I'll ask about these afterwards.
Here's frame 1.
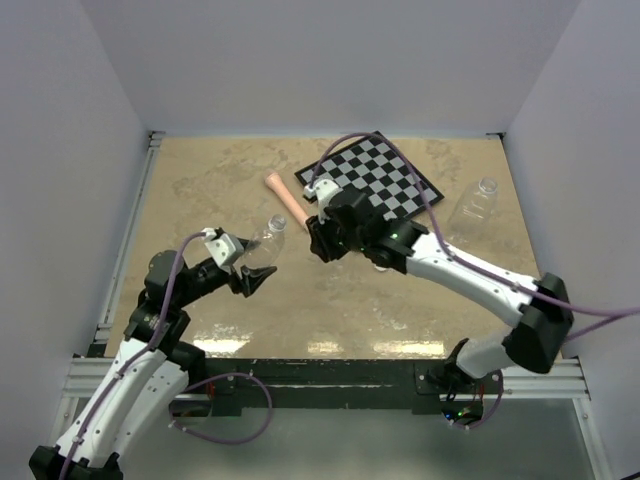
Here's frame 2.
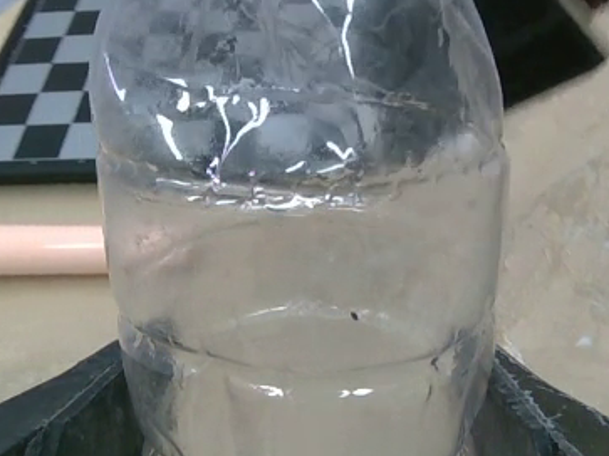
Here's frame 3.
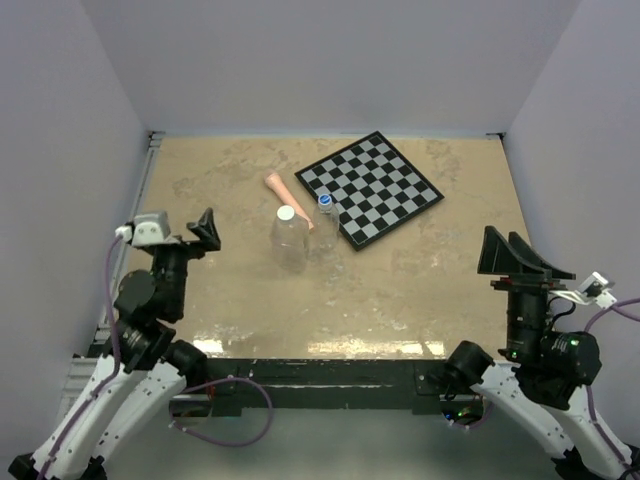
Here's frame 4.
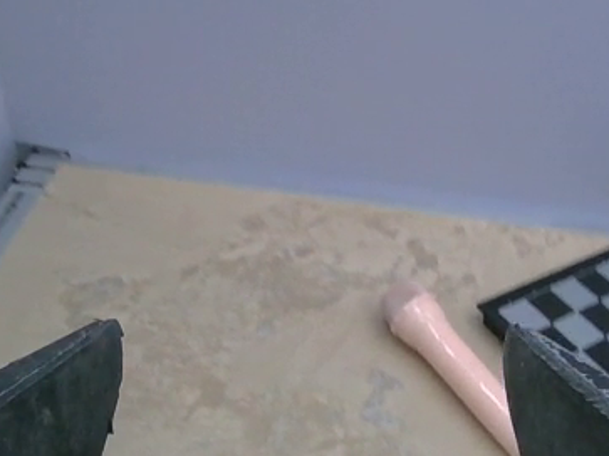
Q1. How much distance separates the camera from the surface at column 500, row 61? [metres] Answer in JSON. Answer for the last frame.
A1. {"answer_m": 0.66}

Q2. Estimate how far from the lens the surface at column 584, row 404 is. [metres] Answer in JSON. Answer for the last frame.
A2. {"answer_m": 0.10}

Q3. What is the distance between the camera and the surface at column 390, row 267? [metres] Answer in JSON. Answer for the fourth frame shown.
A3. {"answer_m": 0.65}

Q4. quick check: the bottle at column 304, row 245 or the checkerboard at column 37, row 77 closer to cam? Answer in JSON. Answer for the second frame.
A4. {"answer": "bottle"}

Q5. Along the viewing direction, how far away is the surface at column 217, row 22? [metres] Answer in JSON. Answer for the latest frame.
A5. {"answer_m": 0.66}

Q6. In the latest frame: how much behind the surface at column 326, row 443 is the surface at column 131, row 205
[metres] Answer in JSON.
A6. {"answer_m": 0.20}

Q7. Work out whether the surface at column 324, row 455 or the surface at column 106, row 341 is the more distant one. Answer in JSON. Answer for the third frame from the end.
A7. {"answer": "surface at column 106, row 341"}

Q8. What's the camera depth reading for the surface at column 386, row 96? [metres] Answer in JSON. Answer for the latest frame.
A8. {"answer_m": 0.69}

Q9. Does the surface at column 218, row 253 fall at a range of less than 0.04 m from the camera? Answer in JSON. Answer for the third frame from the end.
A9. {"answer": false}

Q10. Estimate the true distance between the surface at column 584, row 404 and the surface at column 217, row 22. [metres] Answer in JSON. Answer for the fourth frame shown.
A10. {"answer_m": 0.62}

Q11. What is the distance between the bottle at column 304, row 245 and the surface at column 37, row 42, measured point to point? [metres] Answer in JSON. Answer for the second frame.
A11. {"answer_m": 0.55}

